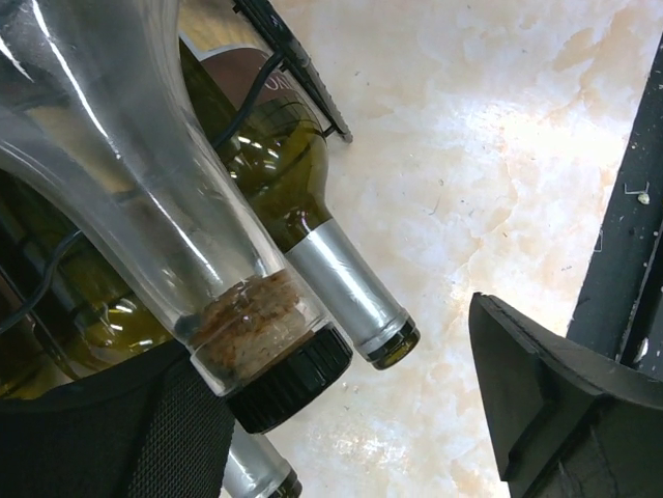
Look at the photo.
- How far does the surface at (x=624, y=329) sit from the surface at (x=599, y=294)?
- ~0.025 m
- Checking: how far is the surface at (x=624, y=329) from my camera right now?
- ~0.244 m
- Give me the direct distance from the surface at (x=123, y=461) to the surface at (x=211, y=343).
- ~0.029 m
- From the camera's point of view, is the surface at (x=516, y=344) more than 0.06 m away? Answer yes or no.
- yes
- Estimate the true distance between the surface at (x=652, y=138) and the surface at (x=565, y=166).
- ~0.053 m
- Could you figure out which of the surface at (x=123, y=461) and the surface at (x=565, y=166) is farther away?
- the surface at (x=565, y=166)
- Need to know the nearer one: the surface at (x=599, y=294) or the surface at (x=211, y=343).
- the surface at (x=211, y=343)
